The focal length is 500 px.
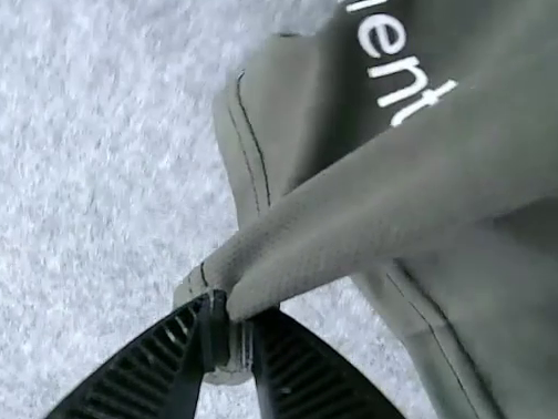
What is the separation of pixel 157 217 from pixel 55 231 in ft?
0.208

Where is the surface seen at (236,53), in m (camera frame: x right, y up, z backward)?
(-0.016, 0.059, -0.193)

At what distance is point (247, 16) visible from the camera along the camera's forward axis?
18.9 centimetres

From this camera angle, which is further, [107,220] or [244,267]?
[107,220]

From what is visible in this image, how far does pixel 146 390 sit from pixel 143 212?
142 millimetres

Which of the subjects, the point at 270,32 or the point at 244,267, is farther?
the point at 270,32

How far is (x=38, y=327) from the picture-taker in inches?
10.64

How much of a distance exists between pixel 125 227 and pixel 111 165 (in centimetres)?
2.9

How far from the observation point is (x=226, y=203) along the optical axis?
21.0 cm

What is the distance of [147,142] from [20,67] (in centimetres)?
7.6

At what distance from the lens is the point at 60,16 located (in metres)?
0.218

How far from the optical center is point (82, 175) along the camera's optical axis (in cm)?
23.4

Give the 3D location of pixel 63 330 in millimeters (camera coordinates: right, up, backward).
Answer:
(-116, -65, -263)

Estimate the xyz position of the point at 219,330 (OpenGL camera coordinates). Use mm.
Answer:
(-15, -30, -122)

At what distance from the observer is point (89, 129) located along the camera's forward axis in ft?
0.744

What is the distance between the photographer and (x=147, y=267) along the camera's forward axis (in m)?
0.233

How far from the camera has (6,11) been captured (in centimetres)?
22.7

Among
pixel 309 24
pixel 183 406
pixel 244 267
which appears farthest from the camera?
pixel 309 24

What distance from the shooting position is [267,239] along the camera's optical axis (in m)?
0.134

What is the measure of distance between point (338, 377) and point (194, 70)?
0.143 meters

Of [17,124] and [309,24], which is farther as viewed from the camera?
[17,124]

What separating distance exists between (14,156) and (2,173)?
0.014 metres

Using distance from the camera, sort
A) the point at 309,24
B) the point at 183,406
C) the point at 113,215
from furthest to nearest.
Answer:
1. the point at 113,215
2. the point at 309,24
3. the point at 183,406
